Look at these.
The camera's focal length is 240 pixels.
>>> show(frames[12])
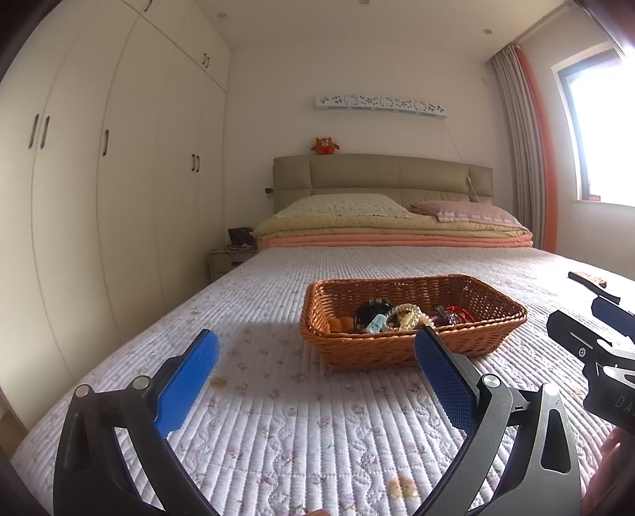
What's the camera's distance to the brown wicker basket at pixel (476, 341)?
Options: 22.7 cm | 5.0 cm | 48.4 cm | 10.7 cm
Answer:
22.7 cm
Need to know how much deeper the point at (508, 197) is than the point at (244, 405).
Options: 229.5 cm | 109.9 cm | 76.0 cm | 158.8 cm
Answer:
158.8 cm
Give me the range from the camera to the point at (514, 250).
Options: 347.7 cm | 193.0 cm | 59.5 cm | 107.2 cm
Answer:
107.2 cm
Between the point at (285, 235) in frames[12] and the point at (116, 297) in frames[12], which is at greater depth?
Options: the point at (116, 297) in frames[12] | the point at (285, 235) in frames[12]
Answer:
the point at (285, 235) in frames[12]
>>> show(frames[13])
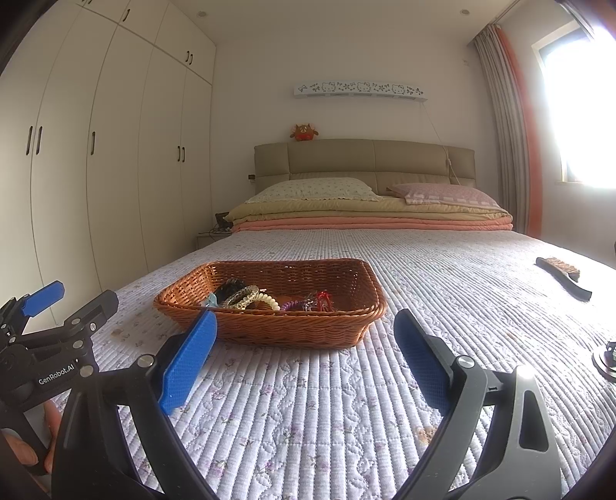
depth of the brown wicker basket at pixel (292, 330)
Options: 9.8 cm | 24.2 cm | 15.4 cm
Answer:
24.2 cm
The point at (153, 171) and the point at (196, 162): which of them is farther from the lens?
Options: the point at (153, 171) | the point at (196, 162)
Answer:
the point at (196, 162)
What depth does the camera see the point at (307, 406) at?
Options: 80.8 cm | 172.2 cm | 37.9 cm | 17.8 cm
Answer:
17.8 cm
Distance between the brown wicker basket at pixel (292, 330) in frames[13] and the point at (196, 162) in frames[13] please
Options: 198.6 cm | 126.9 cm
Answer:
198.6 cm
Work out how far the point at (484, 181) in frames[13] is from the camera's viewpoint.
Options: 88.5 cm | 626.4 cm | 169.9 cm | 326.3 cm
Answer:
169.9 cm
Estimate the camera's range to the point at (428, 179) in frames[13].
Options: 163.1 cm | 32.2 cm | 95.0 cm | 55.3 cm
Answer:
163.1 cm
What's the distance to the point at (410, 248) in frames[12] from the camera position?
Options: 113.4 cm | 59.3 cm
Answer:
113.4 cm
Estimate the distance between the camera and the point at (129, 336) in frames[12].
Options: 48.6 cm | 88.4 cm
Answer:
88.4 cm
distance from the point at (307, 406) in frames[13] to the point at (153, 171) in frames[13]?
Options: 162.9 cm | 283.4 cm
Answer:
162.9 cm
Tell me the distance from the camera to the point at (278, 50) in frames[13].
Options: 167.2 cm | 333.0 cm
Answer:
167.2 cm
